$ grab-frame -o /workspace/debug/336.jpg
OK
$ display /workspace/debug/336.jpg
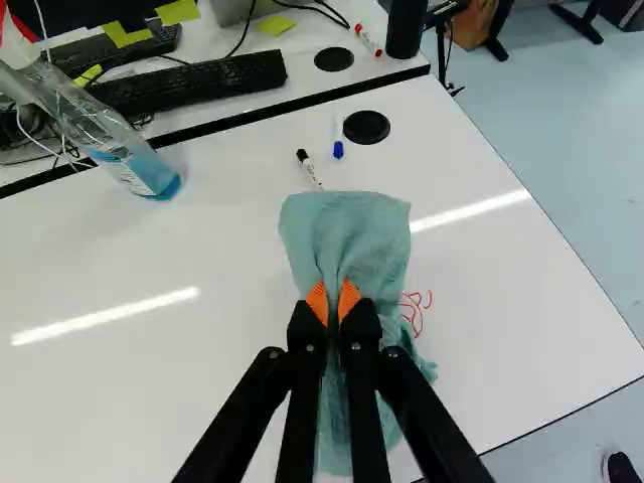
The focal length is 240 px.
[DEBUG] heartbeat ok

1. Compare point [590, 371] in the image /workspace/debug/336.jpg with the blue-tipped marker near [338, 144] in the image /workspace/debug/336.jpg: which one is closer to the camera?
point [590, 371] in the image /workspace/debug/336.jpg
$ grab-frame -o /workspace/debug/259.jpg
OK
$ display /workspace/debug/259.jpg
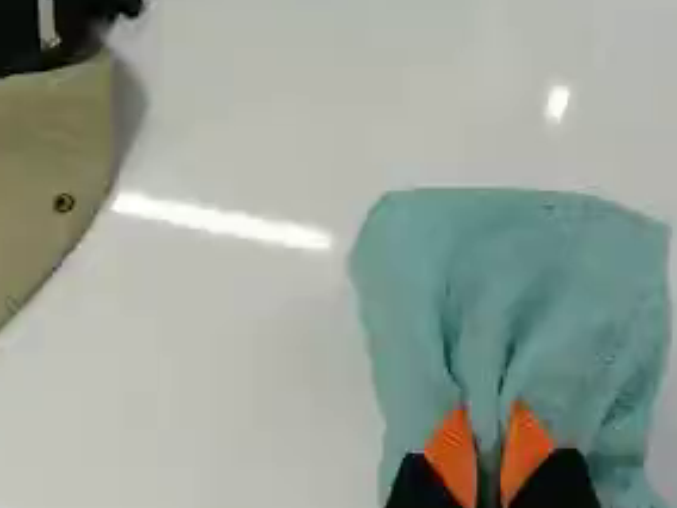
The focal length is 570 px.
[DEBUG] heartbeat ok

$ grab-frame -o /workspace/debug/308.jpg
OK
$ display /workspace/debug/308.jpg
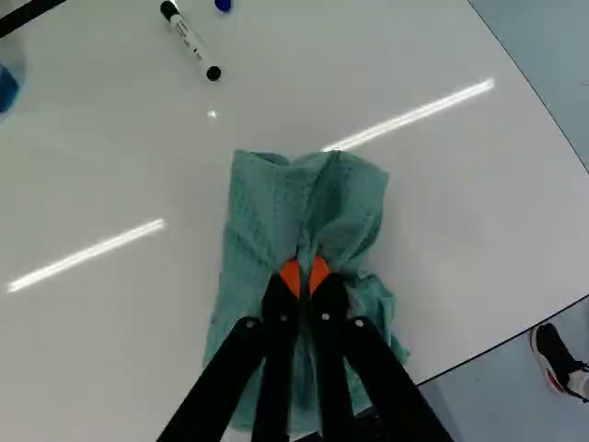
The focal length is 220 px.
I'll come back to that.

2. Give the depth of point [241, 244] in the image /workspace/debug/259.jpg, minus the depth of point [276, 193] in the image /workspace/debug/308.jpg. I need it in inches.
7.1
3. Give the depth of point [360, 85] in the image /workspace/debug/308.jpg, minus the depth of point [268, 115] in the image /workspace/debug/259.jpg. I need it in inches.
-5.5
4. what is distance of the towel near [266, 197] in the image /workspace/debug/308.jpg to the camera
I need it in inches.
6.2
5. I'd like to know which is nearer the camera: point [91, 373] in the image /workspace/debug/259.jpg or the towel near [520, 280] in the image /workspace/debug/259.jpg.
towel near [520, 280] in the image /workspace/debug/259.jpg
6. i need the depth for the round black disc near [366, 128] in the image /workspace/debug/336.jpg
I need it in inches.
17.7
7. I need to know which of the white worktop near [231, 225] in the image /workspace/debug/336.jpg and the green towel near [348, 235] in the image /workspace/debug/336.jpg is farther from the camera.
white worktop
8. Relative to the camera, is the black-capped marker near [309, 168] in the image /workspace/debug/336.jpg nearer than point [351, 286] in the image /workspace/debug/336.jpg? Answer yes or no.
no
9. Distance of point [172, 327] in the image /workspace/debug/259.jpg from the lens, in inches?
12.8
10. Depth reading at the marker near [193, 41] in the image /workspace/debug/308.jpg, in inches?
9.3
